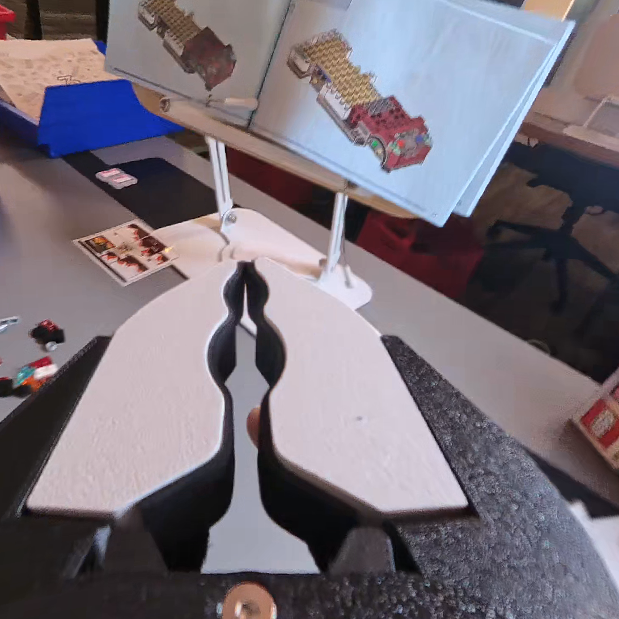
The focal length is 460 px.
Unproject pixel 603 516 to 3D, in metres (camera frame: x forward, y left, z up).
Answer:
(0.370, -0.206, -0.148)

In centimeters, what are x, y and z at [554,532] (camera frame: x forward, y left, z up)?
(6.7, -3.1, -2.9)

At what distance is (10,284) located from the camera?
39.1cm

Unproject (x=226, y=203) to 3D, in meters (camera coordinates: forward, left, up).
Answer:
(0.521, 0.103, 0.126)

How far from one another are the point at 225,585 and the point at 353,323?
0.199ft

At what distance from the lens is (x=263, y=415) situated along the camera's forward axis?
0.08 meters

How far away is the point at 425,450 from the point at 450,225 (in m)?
1.97

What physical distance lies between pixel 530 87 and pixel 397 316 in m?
0.25

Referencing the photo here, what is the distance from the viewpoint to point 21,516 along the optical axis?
5.9 cm

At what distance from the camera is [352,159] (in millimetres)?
334

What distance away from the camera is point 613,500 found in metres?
0.39

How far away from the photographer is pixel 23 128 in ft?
1.88

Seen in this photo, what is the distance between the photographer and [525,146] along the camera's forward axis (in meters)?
1.60

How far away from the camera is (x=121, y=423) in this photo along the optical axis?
2.88 inches

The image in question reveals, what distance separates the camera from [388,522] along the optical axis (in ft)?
0.22
